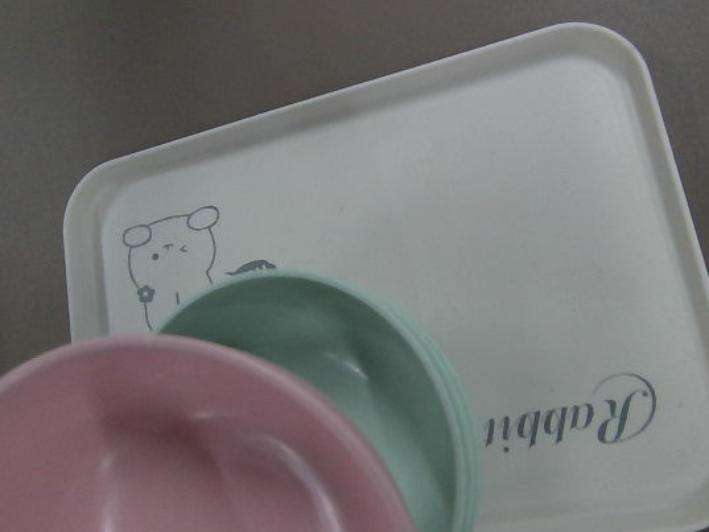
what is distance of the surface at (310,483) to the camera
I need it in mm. Around 191 millimeters.
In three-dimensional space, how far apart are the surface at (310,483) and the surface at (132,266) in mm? Roughly 195 millimeters.
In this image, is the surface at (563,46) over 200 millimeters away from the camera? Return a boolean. true
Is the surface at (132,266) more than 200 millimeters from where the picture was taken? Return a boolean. true
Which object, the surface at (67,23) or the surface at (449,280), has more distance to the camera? That would be the surface at (67,23).
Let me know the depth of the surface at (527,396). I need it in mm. Estimated at 266 millimeters.
